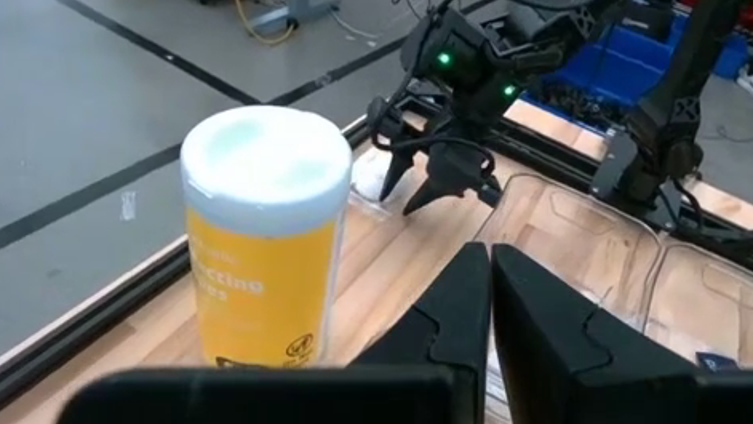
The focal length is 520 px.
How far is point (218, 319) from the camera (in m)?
0.366
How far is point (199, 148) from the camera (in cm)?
31.8
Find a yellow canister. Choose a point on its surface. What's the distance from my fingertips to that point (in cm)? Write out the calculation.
Where the fingertips would meet: pixel (491, 271), depth ≈ 11.0 cm
Yellow canister: pixel (267, 152), depth ≈ 33.0 cm
Forward = object depth - fingertip depth = 33.0 - 11.0 = 22.0 cm
Right of the fingertips ≈ -12.2 cm
Down from the fingertips ≈ -3.7 cm
Straight-line distance = √(forward² + right² + down²) = √(22.0² + (-12.2)² + (-3.7)²) = 25.4 cm
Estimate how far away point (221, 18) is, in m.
2.738
